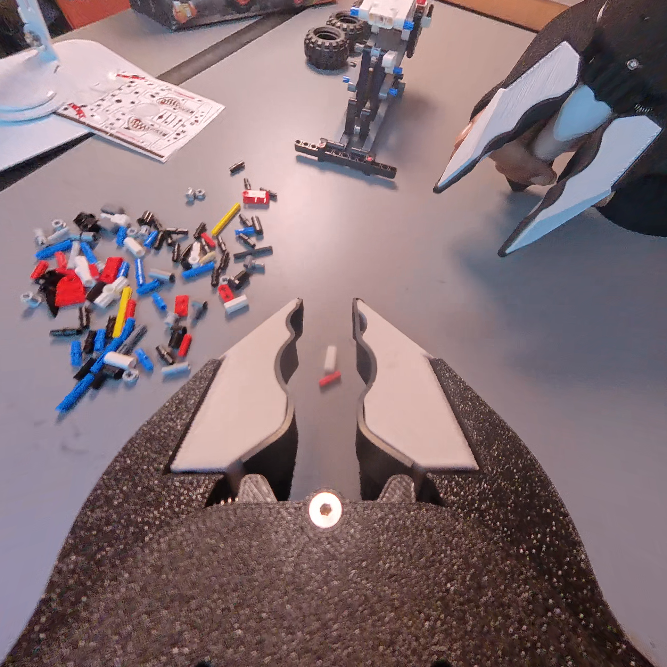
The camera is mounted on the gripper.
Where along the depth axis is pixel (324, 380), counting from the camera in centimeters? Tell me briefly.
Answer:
The camera sees pixel (324, 380) at a depth of 18.3 cm.
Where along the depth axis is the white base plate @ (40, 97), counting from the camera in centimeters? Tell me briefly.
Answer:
The camera sees the white base plate @ (40, 97) at a depth of 26.9 cm.
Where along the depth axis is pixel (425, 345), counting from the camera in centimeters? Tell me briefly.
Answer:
The camera sees pixel (425, 345) at a depth of 20.4 cm.
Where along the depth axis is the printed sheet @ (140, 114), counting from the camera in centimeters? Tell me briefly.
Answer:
The camera sees the printed sheet @ (140, 114) at a depth of 28.2 cm.
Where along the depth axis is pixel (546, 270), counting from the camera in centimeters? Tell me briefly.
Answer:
The camera sees pixel (546, 270) at a depth of 24.3 cm.
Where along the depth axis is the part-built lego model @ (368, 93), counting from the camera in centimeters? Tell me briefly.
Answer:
The camera sees the part-built lego model @ (368, 93) at a depth of 28.9 cm.
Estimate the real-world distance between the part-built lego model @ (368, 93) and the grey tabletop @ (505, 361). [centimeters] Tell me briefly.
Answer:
The distance from the part-built lego model @ (368, 93) to the grey tabletop @ (505, 361) is 29.5 cm.
